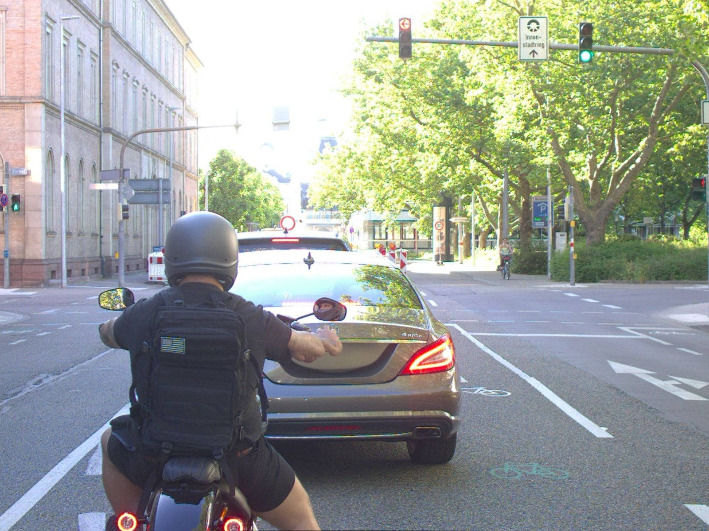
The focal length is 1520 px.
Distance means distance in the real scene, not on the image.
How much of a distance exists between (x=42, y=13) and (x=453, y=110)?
26727mm

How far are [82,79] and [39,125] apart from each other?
5.94 m

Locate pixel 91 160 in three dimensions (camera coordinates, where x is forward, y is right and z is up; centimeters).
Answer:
(5503, -954, 379)

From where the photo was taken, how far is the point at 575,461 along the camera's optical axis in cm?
1052

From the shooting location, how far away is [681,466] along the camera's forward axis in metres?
10.4

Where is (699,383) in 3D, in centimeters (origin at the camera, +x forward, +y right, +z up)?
(1673, 379, -129)

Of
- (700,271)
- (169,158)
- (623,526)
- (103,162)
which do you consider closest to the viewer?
(623,526)

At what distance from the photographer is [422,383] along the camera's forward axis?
9.13m

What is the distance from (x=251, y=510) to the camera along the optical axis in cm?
496

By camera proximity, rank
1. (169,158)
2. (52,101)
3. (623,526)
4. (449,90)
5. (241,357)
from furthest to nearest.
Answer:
1. (169,158)
2. (449,90)
3. (52,101)
4. (623,526)
5. (241,357)

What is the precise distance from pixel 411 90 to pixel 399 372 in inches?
2625

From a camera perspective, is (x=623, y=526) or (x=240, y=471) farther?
(x=623, y=526)

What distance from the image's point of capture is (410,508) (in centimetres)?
860

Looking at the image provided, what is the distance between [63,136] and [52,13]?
403 centimetres

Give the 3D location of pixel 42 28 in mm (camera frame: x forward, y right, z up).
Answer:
(48135, -9922, 7492)

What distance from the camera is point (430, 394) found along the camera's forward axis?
30.1ft

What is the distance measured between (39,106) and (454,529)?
138ft

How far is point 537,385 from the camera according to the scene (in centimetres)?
1601

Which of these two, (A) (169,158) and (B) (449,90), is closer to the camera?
(B) (449,90)

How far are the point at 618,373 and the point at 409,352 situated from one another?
30.1ft

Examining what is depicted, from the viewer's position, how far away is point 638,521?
8.33 metres

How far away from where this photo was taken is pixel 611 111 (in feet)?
169

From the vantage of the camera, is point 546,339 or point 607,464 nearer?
point 607,464
